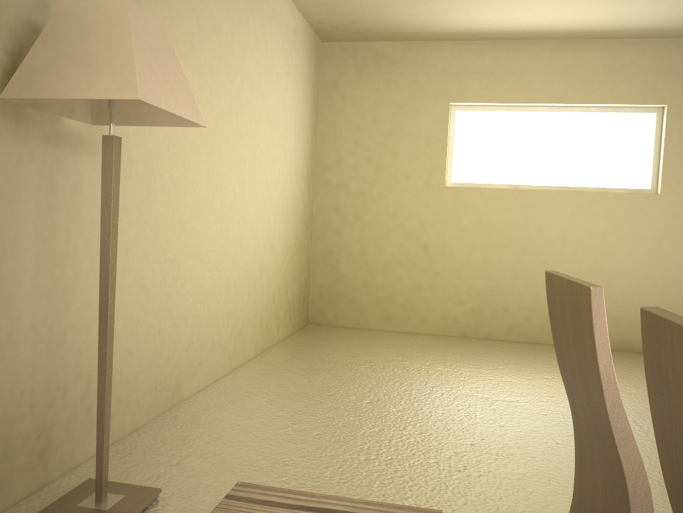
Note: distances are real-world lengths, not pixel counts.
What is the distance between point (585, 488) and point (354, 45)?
18.7 ft

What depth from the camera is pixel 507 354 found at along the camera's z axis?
5348 millimetres

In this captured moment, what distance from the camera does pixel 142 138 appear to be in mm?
2883

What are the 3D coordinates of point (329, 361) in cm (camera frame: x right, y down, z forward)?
(-9, 84, 471)

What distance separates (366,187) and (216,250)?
2.68 m

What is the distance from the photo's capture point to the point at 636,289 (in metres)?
5.72

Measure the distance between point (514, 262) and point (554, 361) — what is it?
118cm

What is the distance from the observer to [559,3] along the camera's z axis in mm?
4859

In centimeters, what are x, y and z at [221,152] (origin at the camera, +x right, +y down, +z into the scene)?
(-78, -67, 382)

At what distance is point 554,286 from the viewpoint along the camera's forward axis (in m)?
1.12

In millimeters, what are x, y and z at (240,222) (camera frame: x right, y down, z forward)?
(-723, -246, 4233)

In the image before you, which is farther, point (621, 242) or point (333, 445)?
point (621, 242)

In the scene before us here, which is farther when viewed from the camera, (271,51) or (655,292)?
(655,292)

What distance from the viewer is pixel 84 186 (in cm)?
246

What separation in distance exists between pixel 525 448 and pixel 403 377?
1397 millimetres

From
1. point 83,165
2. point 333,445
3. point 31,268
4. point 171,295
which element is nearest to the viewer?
point 31,268

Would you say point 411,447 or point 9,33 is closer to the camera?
point 9,33

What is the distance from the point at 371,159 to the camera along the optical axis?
6.18 metres

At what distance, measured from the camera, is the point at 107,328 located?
2.12m

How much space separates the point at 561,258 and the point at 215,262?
3613mm

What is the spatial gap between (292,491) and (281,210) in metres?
3.11

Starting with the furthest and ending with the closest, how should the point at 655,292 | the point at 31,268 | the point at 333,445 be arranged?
the point at 655,292
the point at 333,445
the point at 31,268

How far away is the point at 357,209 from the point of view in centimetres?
623
